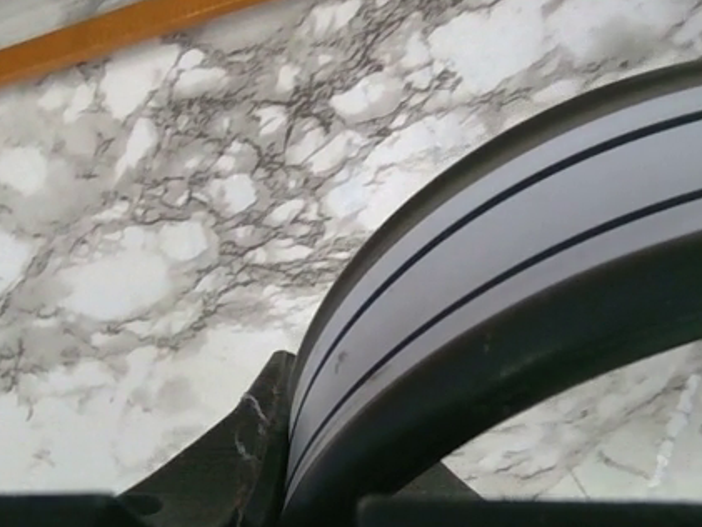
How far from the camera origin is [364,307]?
89mm

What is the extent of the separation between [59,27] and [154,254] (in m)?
0.151

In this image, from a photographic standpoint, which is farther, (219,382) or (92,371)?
(92,371)

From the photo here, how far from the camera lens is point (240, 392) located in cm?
41.4

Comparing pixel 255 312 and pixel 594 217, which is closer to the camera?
pixel 594 217

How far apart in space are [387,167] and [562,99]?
0.093 metres

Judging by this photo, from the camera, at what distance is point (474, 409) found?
0.068 m

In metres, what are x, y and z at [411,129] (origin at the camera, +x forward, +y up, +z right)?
(0.372, 0.069, 0.031)

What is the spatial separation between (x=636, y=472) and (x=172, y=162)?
299 mm

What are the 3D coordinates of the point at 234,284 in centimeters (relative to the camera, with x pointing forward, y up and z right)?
(41.2, -1.2, -6.6)

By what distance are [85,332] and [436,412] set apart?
16.42 inches

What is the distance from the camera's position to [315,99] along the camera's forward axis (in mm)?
389

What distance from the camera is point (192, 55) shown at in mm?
413

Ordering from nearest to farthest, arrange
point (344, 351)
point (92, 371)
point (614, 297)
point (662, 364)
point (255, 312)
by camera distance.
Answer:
1. point (614, 297)
2. point (344, 351)
3. point (662, 364)
4. point (255, 312)
5. point (92, 371)

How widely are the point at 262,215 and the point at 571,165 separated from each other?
1.093ft

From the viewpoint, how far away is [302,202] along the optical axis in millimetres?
395

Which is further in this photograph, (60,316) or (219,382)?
(60,316)

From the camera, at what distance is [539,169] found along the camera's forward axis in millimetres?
81

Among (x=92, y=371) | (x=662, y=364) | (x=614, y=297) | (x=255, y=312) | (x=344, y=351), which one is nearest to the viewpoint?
(x=614, y=297)

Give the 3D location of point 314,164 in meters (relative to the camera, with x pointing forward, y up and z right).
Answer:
(0.392, 0.053, -0.020)

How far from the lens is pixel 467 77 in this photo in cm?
36.1

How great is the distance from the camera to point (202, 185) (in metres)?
0.415

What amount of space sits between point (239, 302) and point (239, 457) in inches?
12.93
